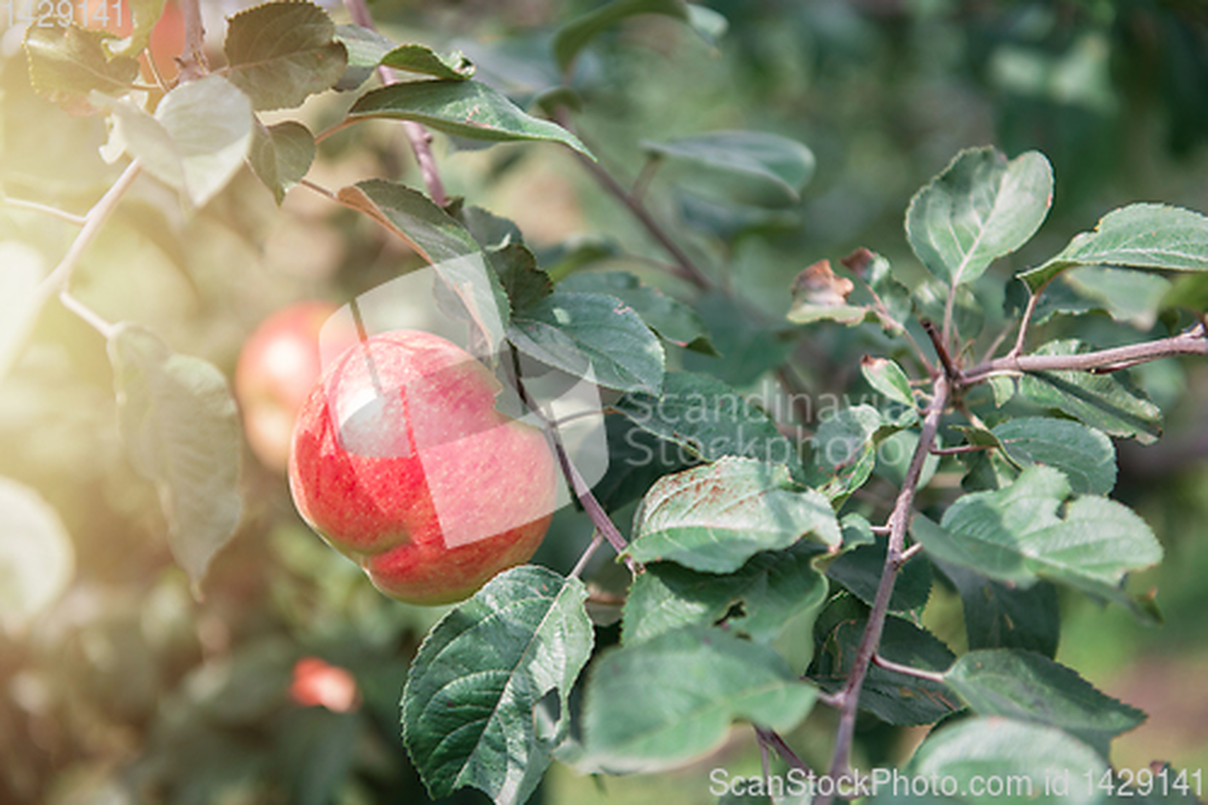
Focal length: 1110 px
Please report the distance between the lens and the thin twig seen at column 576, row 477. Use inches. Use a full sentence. The distance from the camera to the thin twig seen at column 576, row 477 is 12.6 inches.
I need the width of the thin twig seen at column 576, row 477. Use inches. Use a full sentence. Width-wise, the thin twig seen at column 576, row 477 comes in at 0.2 inches.
